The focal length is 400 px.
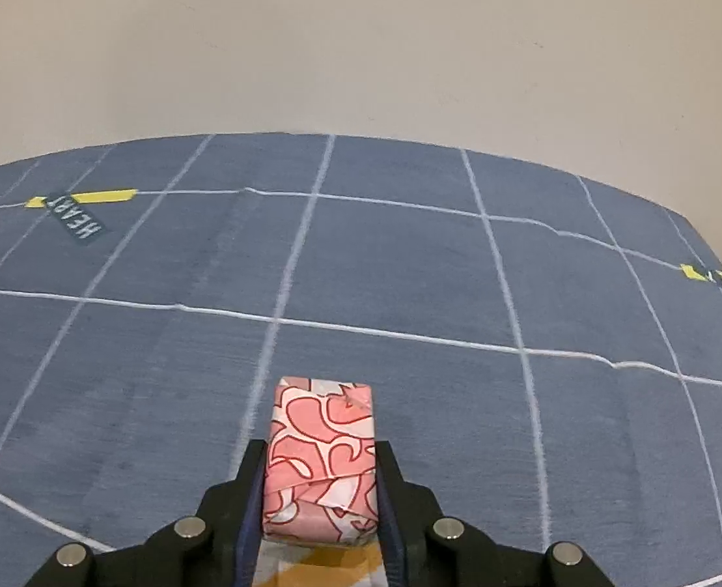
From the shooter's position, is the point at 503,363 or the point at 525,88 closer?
the point at 503,363

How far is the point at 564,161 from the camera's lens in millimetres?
366

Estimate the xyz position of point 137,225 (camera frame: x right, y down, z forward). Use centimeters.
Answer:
(-16.2, -5.5, 25.9)

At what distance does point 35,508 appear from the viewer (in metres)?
0.109

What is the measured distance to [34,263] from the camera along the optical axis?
227 millimetres

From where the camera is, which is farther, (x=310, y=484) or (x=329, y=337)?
(x=329, y=337)

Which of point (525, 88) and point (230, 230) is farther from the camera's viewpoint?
point (525, 88)

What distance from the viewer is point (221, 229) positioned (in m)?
0.255

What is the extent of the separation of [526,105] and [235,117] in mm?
289

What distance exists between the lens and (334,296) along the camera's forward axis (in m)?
0.214

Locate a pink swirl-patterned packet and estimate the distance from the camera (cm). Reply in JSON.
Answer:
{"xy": [321, 458], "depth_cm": 9.9}

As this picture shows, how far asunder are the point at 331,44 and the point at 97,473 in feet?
1.220

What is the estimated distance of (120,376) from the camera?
0.541 ft

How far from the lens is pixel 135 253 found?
234 millimetres

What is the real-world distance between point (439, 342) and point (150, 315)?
15.3 centimetres

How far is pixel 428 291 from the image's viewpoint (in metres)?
0.223

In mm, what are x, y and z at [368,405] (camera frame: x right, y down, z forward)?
(2, 32, 114)

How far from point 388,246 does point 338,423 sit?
15.8 centimetres
